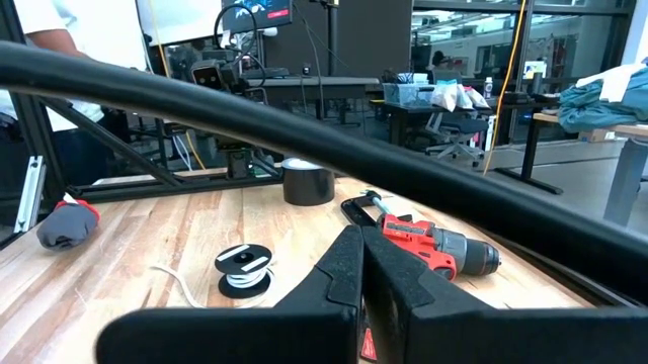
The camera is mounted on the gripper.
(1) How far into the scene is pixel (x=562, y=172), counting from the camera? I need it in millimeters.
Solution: 3278 mm.
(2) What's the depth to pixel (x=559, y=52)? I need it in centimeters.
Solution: 433.6 cm.
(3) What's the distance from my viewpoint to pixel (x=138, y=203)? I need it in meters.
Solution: 0.669 m.
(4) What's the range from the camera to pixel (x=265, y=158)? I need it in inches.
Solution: 32.8 in.
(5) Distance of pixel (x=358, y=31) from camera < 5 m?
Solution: Yes.
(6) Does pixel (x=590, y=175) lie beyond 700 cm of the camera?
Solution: No.
